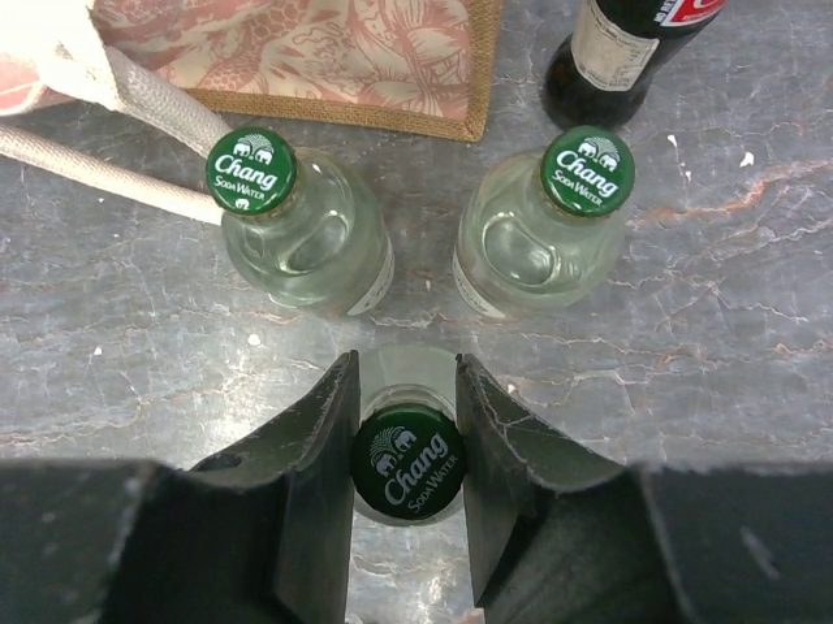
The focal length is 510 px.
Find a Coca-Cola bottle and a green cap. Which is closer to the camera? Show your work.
Coca-Cola bottle: pixel (603, 68), depth ≈ 24.9 cm
Green cap: pixel (409, 451), depth ≈ 11.8 cm
Comparison: 11.8 < 24.9
Answer: green cap
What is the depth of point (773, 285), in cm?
30.3
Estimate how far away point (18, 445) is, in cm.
30.5
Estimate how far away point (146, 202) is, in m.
0.298
